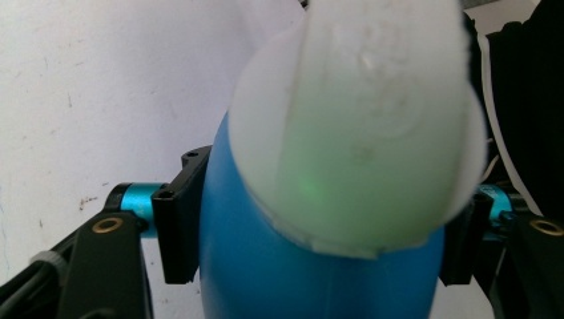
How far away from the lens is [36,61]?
267 millimetres

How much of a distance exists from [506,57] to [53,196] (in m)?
0.481

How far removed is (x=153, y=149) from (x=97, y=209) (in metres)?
0.061

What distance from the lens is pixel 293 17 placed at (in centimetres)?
29.1

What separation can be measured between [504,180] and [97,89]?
426mm

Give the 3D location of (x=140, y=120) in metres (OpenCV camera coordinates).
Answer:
(-0.122, -0.034, 0.247)

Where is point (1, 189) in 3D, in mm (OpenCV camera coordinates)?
(-219, 23, 224)

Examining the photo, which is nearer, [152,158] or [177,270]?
[177,270]

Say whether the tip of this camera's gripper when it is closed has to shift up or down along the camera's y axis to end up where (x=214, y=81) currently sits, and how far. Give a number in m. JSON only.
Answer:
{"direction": "up", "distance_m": 0.078}

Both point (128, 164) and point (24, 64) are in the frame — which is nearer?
point (128, 164)

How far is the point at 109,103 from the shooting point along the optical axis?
252mm

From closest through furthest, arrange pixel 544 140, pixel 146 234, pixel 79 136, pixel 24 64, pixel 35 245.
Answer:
pixel 146 234 < pixel 35 245 < pixel 79 136 < pixel 24 64 < pixel 544 140

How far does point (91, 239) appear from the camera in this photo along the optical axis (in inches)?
2.59

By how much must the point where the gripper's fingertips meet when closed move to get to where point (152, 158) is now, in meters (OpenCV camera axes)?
(-0.115, -0.008, 0.120)

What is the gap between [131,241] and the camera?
2.59 inches

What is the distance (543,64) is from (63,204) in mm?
469

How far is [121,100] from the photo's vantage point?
0.253 metres

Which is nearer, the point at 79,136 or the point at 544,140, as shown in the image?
the point at 79,136

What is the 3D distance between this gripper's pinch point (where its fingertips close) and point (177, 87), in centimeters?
19.3

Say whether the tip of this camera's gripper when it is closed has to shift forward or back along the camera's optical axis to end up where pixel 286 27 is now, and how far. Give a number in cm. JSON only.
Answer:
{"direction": "forward", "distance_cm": 17.3}

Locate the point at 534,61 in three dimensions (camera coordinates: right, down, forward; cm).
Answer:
(27.2, -10.6, 31.0)

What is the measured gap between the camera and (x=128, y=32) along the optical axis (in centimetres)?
28.1

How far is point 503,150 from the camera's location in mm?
313

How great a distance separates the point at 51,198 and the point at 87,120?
7.0 cm

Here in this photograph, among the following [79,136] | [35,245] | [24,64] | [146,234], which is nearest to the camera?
[146,234]

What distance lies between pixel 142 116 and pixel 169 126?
0.027 m

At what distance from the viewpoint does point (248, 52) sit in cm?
27.4
